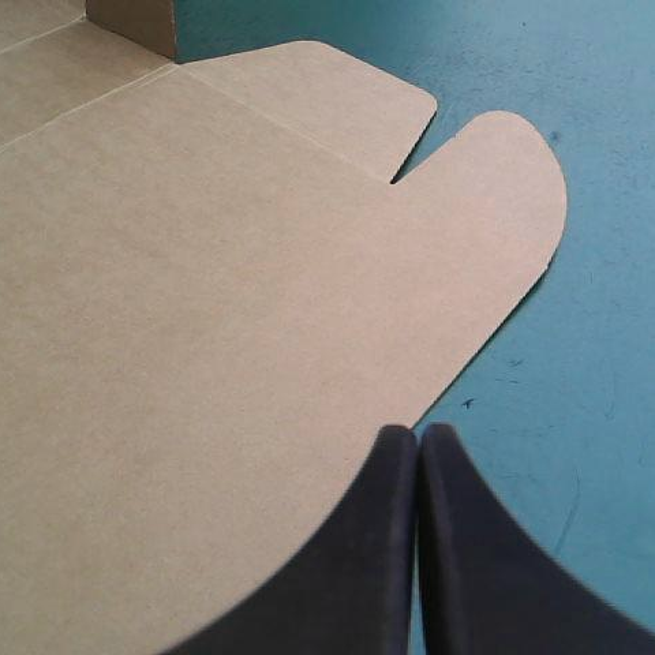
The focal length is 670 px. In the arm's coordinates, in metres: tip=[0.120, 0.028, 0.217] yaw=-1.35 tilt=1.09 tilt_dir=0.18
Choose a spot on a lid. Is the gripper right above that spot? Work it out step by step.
Lid: at (176, 300)
Going straight down, the gripper lands: below the image
Error right in the image ≈ -0.098 m
Error up in the image ≈ 0.150 m
Image right, in the arm's axes = (cos(yaw), sin(yaw)) = (cos(-1.35), sin(-1.35)) = (0.219, -0.976)
Image up, in the arm's axes = (-sin(yaw), cos(yaw)) = (0.976, 0.219)
Move = error right * image right + error up * image up = -0.098 * (0.219, -0.976) + 0.150 * (0.976, 0.219) = (0.125, 0.128) m
Goal = tip + move = (0.120, 0.028) + (0.125, 0.128) = (0.245, 0.156) m
Distance to move = sqrt(0.125^2 + 0.128^2) = 0.179 m
Lined up (within 0.02 m)? 0.179 >= 0.02, so no
